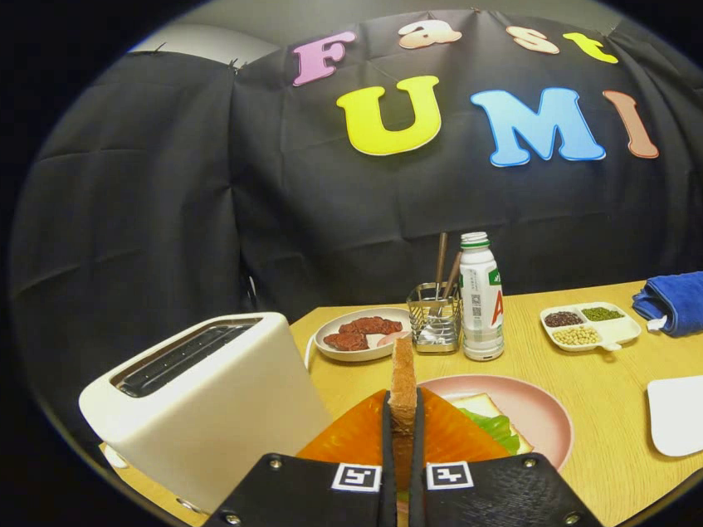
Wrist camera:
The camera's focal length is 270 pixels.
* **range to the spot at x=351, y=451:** 76 mm
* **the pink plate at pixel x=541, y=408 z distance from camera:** 174 mm
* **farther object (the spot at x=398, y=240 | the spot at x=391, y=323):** the spot at x=398, y=240
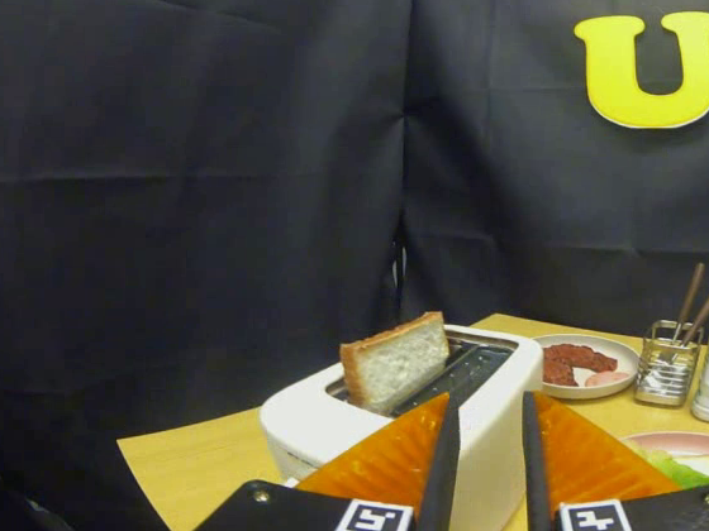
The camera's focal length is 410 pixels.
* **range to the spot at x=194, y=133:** 715 mm
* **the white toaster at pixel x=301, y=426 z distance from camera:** 190 mm
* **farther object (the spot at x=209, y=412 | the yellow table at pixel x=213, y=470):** the spot at x=209, y=412
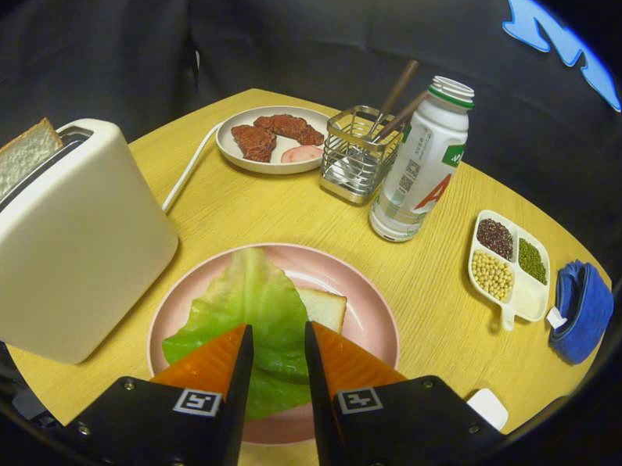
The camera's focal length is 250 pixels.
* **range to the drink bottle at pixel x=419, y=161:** 187 mm
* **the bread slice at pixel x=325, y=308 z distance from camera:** 184 mm
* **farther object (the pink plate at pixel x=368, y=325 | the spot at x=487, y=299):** the spot at x=487, y=299
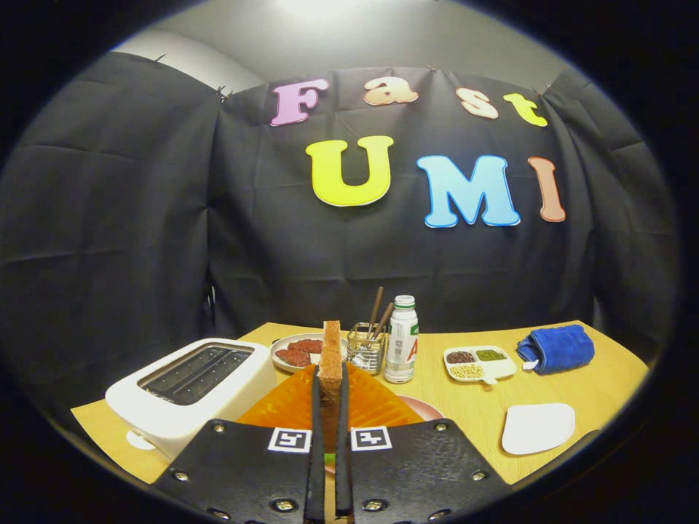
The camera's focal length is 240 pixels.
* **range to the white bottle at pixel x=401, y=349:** 415 mm
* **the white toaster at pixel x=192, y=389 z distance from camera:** 157 mm
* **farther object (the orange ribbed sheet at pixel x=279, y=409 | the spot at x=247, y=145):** the spot at x=247, y=145
